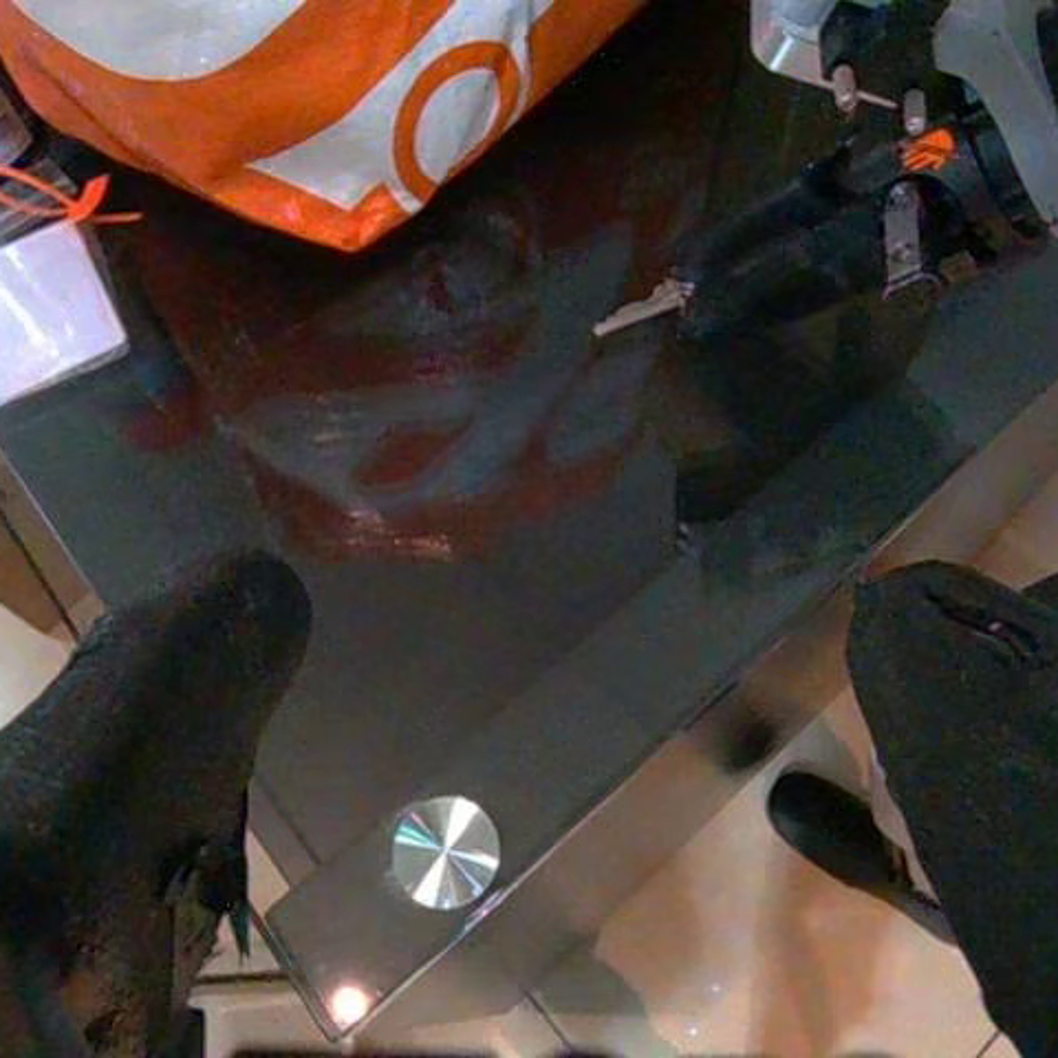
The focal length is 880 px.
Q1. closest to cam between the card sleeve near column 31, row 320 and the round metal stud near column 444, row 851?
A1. The round metal stud

